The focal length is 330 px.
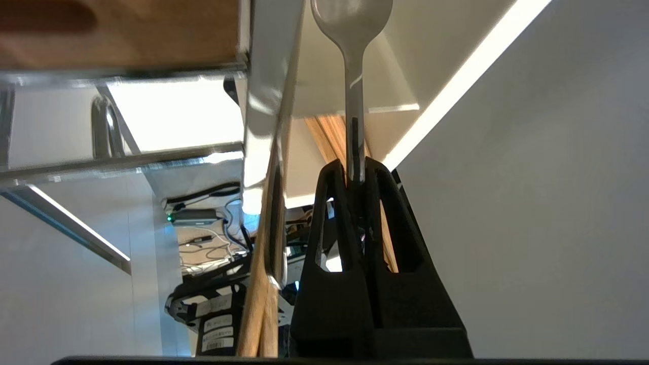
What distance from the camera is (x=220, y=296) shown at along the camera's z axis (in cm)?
42.3

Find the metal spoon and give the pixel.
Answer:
(353, 61)
